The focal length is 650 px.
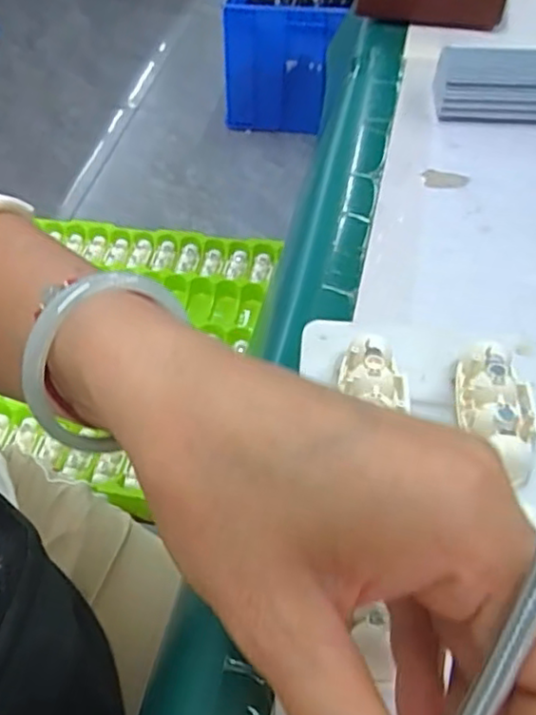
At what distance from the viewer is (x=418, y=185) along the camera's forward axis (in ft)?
1.345

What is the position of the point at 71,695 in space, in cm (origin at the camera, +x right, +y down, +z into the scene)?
(-9.4, 16.1, 28.8)

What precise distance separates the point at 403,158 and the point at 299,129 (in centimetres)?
186.3

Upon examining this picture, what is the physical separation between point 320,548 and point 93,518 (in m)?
0.315

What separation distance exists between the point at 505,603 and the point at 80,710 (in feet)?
0.841

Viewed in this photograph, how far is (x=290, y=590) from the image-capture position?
12.7 cm

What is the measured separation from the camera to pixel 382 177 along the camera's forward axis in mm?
411

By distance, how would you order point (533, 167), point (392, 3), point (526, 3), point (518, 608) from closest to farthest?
point (518, 608) → point (533, 167) → point (392, 3) → point (526, 3)

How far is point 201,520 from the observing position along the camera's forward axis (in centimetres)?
13.1

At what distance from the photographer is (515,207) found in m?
0.389

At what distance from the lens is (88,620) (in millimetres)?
331

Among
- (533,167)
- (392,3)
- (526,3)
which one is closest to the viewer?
(533,167)

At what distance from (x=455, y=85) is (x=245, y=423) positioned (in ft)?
1.292

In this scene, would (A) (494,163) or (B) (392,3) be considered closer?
(A) (494,163)

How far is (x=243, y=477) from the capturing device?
12.8cm

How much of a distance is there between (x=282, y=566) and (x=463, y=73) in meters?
0.419

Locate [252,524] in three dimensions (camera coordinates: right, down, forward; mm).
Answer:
(-4, 34, 127)

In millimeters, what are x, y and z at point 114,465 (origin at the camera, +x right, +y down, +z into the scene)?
(-151, 106, 609)

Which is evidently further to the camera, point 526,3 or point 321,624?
point 526,3

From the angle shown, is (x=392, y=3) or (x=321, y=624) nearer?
(x=321, y=624)

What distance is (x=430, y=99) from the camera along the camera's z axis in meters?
0.468

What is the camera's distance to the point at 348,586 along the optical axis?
0.128 meters
